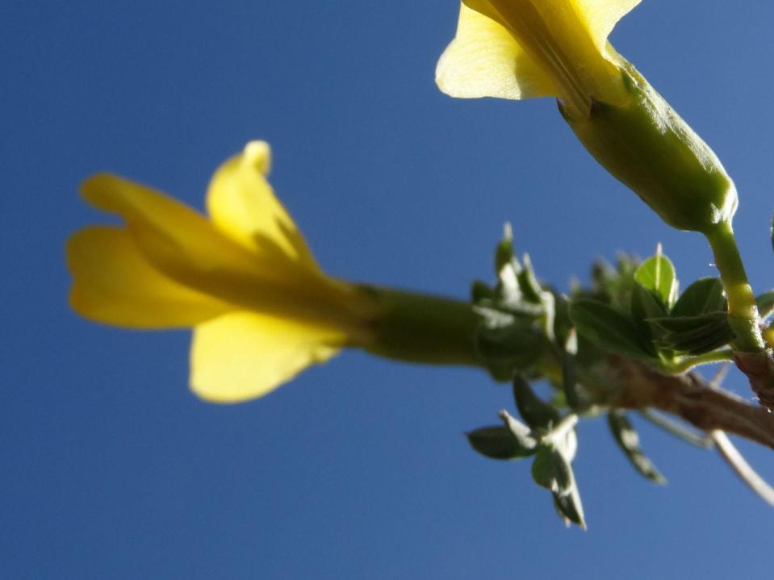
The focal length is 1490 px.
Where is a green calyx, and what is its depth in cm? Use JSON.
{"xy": [657, 157], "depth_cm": 8.8}
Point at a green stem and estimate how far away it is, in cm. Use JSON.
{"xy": [736, 289], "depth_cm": 8.6}
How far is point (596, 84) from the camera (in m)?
0.090
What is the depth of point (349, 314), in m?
0.108
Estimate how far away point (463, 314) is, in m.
0.108
